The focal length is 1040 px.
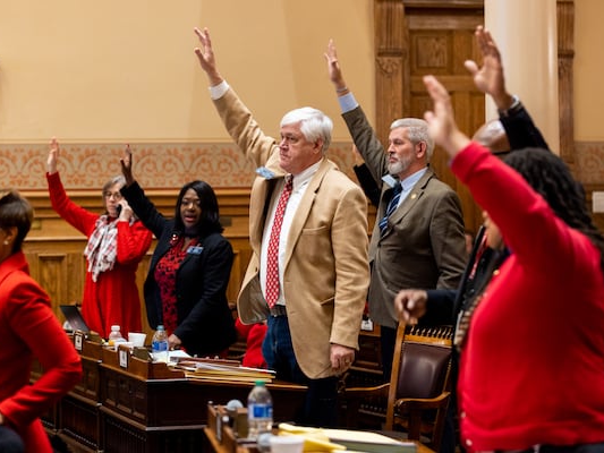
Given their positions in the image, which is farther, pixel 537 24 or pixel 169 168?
pixel 169 168

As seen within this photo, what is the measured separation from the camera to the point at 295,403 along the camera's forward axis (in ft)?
13.1

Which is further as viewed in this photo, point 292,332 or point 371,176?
point 371,176

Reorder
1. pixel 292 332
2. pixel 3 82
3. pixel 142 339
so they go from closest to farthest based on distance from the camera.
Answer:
pixel 292 332, pixel 142 339, pixel 3 82

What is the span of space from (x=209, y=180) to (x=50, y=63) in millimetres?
1344

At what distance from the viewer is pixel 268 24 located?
7.36 m

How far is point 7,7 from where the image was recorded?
7016mm

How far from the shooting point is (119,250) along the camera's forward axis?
586 cm

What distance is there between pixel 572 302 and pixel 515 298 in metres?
0.12

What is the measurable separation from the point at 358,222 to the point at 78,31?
372 centimetres

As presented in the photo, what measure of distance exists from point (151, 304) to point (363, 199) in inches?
73.1

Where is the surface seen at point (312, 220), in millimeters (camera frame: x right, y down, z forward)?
(40, -25, 4114)

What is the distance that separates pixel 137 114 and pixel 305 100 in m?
1.19

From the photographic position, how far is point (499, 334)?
219cm

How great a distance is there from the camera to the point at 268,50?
24.1 feet

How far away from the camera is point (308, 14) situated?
24.3 feet

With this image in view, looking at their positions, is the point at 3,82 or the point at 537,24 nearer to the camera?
the point at 537,24

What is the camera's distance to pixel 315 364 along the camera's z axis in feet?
13.3

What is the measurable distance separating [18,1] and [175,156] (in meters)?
1.49

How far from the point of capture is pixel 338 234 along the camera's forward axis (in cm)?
410

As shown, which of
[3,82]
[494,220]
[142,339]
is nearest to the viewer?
[494,220]

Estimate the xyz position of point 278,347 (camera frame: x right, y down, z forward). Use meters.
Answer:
(-0.10, 0.48, 4.17)

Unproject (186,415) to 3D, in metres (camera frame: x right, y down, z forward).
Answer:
(-0.46, 0.75, 4.12)
